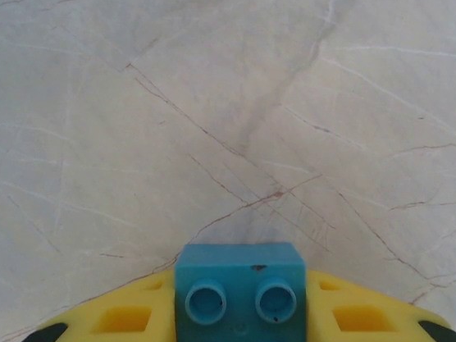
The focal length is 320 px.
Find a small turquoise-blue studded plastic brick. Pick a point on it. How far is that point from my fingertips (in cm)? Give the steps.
Where the fingertips would meet: at (241, 288), depth ~ 9.3 cm
Small turquoise-blue studded plastic brick: at (240, 297), depth ~ 7.5 cm
Forward = object depth - fingertip depth = 7.5 - 9.3 = -1.8 cm
Right of the fingertips ~ 0.0 cm
Down from the fingertips ~ -0.5 cm
Straight-line distance = sqrt(forward**2 + right**2 + down**2) = sqrt((-1.8)**2 + 0.0**2 + (-0.5)**2) = 1.9 cm
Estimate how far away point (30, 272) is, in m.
0.09
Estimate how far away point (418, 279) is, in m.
0.10
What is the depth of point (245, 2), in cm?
9.5
